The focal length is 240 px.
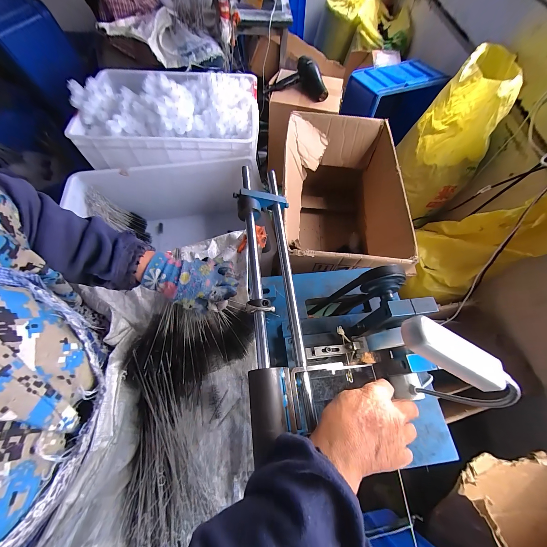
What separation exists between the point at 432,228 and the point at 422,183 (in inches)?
8.54

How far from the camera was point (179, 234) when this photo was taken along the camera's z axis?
1.025 meters

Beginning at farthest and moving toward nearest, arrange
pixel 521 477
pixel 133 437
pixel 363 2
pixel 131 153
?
1. pixel 363 2
2. pixel 131 153
3. pixel 521 477
4. pixel 133 437

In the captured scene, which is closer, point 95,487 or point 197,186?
point 95,487

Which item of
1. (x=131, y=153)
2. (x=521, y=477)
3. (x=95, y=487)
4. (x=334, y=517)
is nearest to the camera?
(x=334, y=517)

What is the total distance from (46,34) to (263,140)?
3.561ft

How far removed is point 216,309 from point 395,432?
0.962 feet

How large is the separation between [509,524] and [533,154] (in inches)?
40.76

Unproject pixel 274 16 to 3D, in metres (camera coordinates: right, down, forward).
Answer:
(0.005, -1.176, 1.085)

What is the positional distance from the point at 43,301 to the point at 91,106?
0.940 metres

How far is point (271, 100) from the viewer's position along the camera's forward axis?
105.2 centimetres

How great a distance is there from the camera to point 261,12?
101.8 centimetres

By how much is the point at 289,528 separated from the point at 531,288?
99.8 centimetres

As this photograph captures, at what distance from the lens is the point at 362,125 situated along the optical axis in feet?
2.539

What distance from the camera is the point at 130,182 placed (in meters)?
0.843

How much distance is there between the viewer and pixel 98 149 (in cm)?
77.7

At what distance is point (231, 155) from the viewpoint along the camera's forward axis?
0.810 metres

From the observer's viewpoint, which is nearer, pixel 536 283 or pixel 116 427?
pixel 116 427

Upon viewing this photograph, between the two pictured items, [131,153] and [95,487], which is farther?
[131,153]

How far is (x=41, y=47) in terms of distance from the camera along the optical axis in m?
1.094

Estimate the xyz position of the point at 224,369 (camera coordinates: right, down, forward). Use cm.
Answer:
(-8.1, 15.8, 39.1)

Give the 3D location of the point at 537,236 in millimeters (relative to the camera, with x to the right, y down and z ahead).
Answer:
(728, -102, 654)

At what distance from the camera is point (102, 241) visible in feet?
1.047
